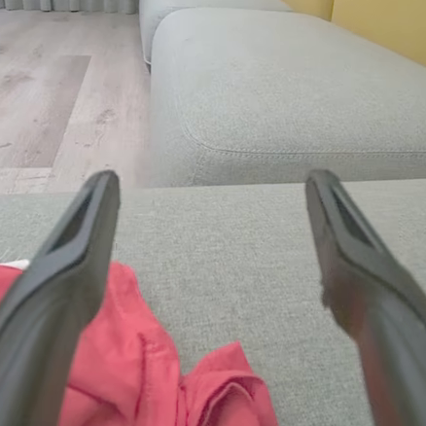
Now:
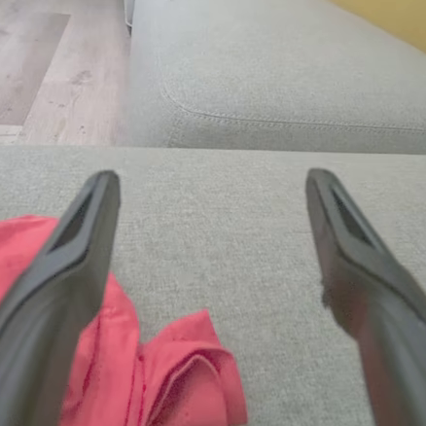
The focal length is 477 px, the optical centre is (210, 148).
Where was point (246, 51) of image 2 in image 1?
[262, 85]
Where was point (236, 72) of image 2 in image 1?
[254, 107]
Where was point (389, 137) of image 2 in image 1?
[407, 161]
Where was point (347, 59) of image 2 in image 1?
[361, 87]
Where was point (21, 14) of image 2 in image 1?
[44, 58]
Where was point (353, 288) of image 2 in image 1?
on the gripper
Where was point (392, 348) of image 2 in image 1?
on the gripper
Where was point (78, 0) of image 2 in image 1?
[97, 41]
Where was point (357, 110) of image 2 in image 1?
[373, 137]
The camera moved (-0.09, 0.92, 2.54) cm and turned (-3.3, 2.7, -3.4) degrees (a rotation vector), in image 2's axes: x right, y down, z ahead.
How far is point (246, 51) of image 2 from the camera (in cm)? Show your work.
Match in image 1: (262, 85)
Lens distortion: small
With the camera's turn undone = (262, 85) rotated by (3.3, -2.7, 3.4) degrees = (244, 60)
Parallax in y = 60 - 51 = 9 px, too small to triangulate
Depth by eye ≈ 68.8 cm
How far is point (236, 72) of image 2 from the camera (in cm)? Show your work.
Match in image 1: (254, 107)
Lens distortion: small
With the camera's turn undone = (254, 107) rotated by (3.3, -2.7, 3.4) degrees = (235, 81)
Parallax in y = 81 - 72 = 9 px, too small to triangulate
Depth by eye ≈ 62.0 cm
